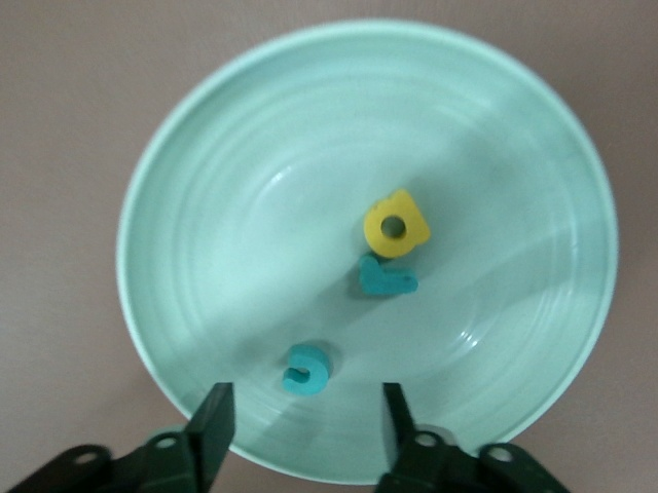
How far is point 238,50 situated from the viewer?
156 mm

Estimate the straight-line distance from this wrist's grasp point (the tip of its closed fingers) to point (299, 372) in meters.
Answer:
0.029

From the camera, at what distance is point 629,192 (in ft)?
0.573

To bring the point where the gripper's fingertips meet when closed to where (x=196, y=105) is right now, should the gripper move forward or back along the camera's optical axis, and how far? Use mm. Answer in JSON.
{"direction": "back", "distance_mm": 26}

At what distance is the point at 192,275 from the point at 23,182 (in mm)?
83

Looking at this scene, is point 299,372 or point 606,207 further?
point 299,372

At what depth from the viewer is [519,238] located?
16.9cm

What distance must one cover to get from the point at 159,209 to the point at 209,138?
1.33 inches

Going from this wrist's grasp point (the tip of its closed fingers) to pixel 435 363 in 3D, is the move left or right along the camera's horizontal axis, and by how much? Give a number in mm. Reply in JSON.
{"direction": "right", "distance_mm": 60}

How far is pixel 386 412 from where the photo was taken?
0.458 ft

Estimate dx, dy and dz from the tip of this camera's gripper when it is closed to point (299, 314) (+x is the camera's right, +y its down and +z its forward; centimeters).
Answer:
(-0.5, -3.3, 1.9)

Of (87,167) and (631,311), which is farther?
(631,311)

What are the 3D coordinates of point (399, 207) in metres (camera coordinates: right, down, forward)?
(0.028, -0.018, 0.163)

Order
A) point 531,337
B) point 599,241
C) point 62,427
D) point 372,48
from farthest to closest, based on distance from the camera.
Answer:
1. point 62,427
2. point 531,337
3. point 599,241
4. point 372,48

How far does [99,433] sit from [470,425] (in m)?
0.191

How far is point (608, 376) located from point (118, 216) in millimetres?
250

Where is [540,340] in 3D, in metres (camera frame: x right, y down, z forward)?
(0.093, 0.040, 0.177)

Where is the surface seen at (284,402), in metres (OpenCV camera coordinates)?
(-0.023, 0.073, 0.193)

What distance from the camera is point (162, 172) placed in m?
0.148

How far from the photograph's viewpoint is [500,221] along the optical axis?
16.8 cm

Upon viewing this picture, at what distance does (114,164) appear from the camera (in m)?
0.168

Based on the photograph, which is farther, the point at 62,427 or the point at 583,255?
the point at 62,427

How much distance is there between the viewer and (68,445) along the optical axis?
21.1cm

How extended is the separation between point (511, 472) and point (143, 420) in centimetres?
18.3

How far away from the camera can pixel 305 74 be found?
140mm

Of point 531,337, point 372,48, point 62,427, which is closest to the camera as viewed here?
point 372,48

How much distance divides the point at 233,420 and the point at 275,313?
4.8 cm
